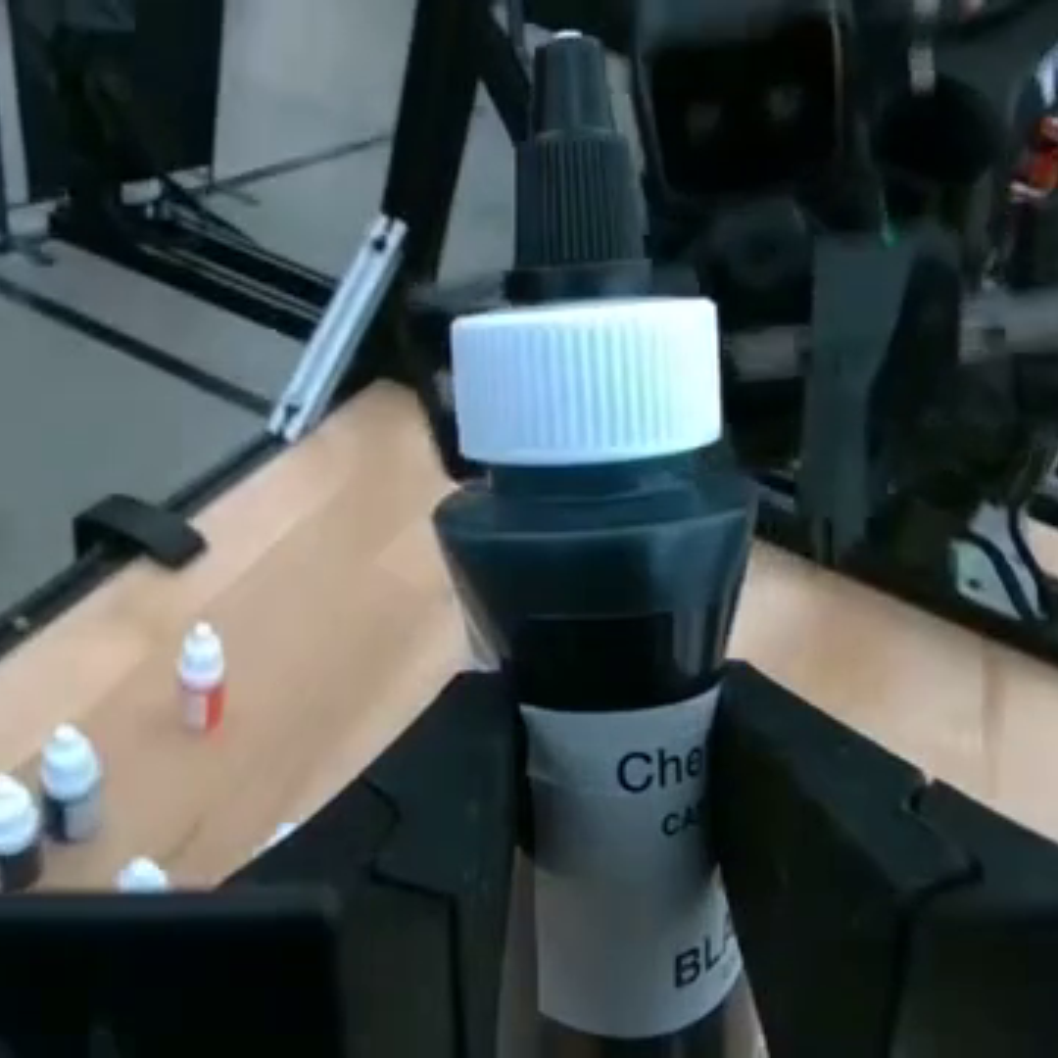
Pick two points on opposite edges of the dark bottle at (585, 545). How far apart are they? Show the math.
Physical size ≈ 3.0 cm
Edges: (441, 542), (747, 549)
Size in the image = √((747 − 441)² + (549 − 542)²) = 306 px
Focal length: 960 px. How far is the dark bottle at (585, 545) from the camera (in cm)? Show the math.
Depth = focal length × physical size / size in the image = 960 × 3.0 / 306 = 9.4 cm
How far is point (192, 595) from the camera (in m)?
0.45
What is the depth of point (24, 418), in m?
1.90
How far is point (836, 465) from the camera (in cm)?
17.7
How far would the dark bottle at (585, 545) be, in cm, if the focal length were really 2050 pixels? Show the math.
Depth = focal length × physical size / size in the image = 2050 × 3.0 / 306 = 20.1 cm
